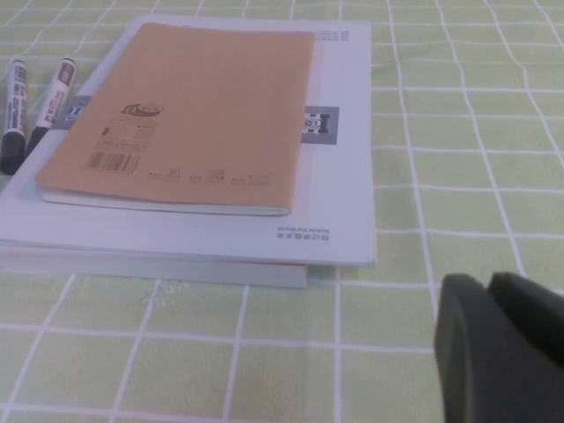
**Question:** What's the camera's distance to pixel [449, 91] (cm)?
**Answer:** 41.4

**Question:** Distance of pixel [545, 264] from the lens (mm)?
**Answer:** 283

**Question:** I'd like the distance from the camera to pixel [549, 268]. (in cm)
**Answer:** 28.2

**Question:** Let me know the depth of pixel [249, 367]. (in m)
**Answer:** 0.245

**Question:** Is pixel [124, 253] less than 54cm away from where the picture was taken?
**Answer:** yes

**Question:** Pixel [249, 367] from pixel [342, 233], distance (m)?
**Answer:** 0.083

